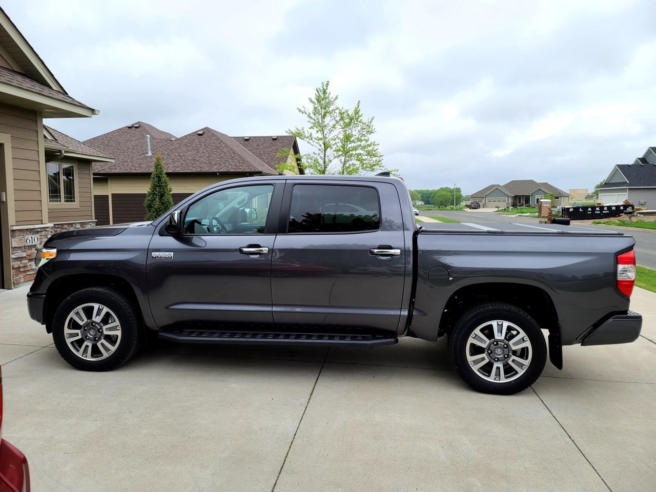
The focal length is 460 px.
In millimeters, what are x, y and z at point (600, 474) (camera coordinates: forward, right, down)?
(2992, 1762, 1474)

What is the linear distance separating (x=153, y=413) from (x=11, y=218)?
7.03 m

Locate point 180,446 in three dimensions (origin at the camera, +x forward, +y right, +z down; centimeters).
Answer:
(326, -104, 141)

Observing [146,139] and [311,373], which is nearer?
[311,373]

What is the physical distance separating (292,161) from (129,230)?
920 inches

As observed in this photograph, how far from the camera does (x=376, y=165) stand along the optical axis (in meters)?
23.1

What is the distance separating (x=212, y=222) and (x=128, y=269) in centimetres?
92

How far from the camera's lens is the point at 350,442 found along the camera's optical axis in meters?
3.35

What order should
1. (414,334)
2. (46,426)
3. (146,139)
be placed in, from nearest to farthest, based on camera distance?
(46,426), (414,334), (146,139)

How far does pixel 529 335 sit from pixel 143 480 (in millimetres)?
3186

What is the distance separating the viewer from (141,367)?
15.6 ft

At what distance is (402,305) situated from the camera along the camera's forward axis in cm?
423

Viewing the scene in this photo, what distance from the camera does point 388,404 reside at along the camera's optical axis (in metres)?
3.97

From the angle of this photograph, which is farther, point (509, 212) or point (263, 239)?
point (509, 212)

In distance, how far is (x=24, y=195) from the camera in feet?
30.1

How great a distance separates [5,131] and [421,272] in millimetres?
8532

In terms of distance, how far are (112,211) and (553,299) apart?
2411 cm

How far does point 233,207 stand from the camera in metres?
4.69

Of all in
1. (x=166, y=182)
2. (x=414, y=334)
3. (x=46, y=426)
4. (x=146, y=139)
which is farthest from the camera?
(x=146, y=139)

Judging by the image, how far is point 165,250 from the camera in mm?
4520

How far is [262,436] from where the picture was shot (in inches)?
134

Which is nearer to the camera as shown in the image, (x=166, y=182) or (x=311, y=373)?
(x=311, y=373)

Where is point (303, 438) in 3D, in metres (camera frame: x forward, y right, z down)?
(3.40, -0.18, 1.41)
